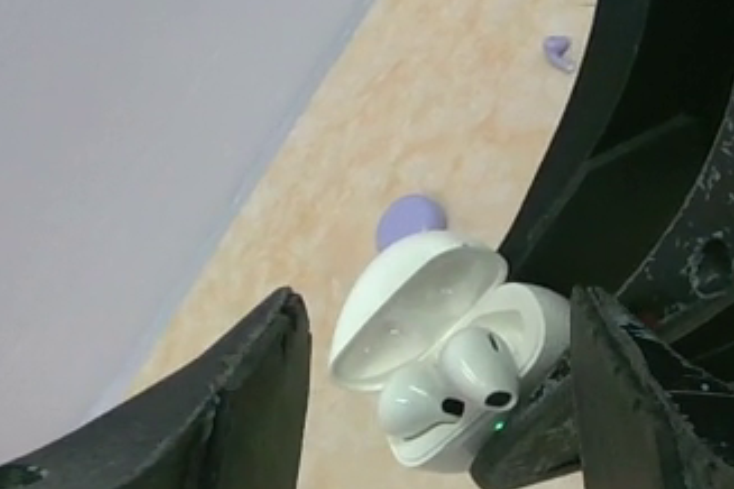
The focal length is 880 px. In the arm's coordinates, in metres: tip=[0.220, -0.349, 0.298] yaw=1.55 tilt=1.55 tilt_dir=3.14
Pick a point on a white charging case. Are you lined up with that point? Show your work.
White charging case: pixel (434, 285)
Spot straight below the gripper: (520, 364)
Offset right in the picture ≈ -0.012 m
Offset up in the picture ≈ 0.017 m
Picture right, in the arm's axes = (cos(yaw), sin(yaw)) = (cos(1.55), sin(1.55)) = (0.021, 1.000)
Picture up, in the arm's axes = (-sin(yaw), cos(yaw)) = (-1.000, 0.021)
Move = offset right × picture right + offset up × picture up = -0.012 × (0.021, 1.000) + 0.017 × (-1.000, 0.021) = (-0.017, -0.012) m
New position = tip + move = (0.220, -0.349) + (-0.017, -0.012) = (0.203, -0.361) m
Length of the move = √((-0.017)² + (-0.012)²) = 0.021 m
Lined up (within 0.02 m)? 0.021 ≥ 0.02, so no
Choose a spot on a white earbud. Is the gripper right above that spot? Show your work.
White earbud: pixel (479, 366)
Spot straight below the gripper: (520, 364)
Offset right in the picture ≈ -0.007 m
Offset up in the picture ≈ 0.000 m
Picture right, in the arm's axes = (cos(yaw), sin(yaw)) = (cos(1.55), sin(1.55)) = (0.021, 1.000)
Picture up, in the arm's axes = (-sin(yaw), cos(yaw)) = (-1.000, 0.021)
Move = offset right × picture right + offset up × picture up = -0.007 × (0.021, 1.000) + 0.000 × (-1.000, 0.021) = (0.000, -0.007) m
New position = tip + move = (0.220, -0.349) + (0.000, -0.007) = (0.220, -0.356) m
Length of the move = √(0.000² + (-0.007)²) = 0.007 m
Lined up (within 0.02 m)? 0.007 < 0.02, so yes
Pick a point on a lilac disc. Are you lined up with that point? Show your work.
Lilac disc: pixel (414, 214)
Spot straight below the gripper: (520, 364)
Offset right in the picture ≈ -0.216 m
Offset up in the picture ≈ 0.272 m
Picture right, in the arm's axes = (cos(yaw), sin(yaw)) = (cos(1.55), sin(1.55)) = (0.021, 1.000)
Picture up, in the arm's axes = (-sin(yaw), cos(yaw)) = (-1.000, 0.021)
Move = offset right × picture right + offset up × picture up = -0.216 × (0.021, 1.000) + 0.272 × (-1.000, 0.021) = (-0.277, -0.210) m
New position = tip + move = (0.220, -0.349) + (-0.277, -0.210) = (-0.057, -0.559) m
Length of the move = √((-0.277)² + (-0.210)²) = 0.348 m
Lined up (within 0.02 m)? 0.348 ≥ 0.02, so no
